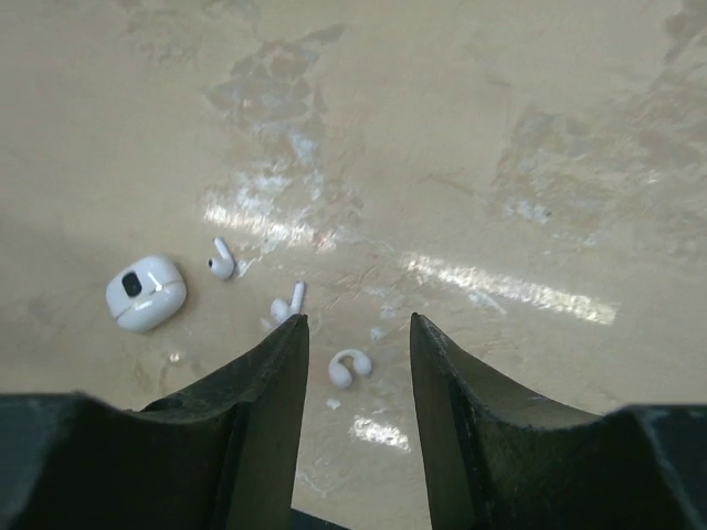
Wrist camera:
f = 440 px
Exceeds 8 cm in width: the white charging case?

No.

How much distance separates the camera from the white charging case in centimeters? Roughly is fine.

29

